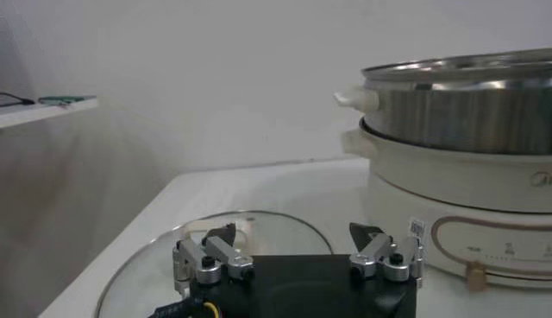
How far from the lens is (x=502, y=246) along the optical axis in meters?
0.26

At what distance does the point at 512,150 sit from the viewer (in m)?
0.23

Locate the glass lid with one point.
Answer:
(276, 226)

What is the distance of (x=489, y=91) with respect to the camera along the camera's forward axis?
22.6 cm

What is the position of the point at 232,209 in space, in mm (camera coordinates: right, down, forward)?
(-83, 86, 511)

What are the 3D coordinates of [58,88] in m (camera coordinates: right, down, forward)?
(-0.524, -0.173, 0.665)

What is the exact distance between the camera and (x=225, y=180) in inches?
25.45

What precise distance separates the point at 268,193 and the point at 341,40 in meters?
0.36

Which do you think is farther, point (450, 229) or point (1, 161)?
point (1, 161)

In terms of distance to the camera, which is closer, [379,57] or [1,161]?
[379,57]

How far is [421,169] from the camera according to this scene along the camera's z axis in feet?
0.95

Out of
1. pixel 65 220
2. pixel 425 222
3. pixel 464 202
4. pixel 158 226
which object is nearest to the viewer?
pixel 464 202

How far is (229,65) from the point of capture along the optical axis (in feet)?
2.08

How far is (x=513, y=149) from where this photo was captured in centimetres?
23.1

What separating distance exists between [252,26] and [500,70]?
1.639 feet

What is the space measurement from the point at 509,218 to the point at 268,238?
27.8 centimetres

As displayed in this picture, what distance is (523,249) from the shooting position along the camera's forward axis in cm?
25.7

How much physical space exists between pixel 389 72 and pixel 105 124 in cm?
67.2
